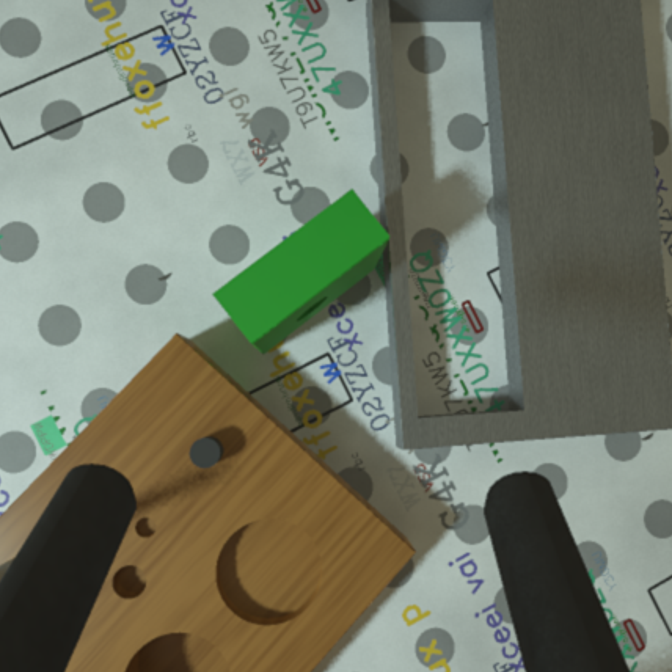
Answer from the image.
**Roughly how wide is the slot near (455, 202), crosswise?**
2 inches.

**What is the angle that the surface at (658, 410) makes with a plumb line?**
90°.

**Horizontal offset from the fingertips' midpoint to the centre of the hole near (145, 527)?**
3 inches.

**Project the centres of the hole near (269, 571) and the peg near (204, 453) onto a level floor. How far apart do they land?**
2 inches.

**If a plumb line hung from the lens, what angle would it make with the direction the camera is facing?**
7°.

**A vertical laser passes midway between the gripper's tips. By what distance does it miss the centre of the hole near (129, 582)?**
3 inches.

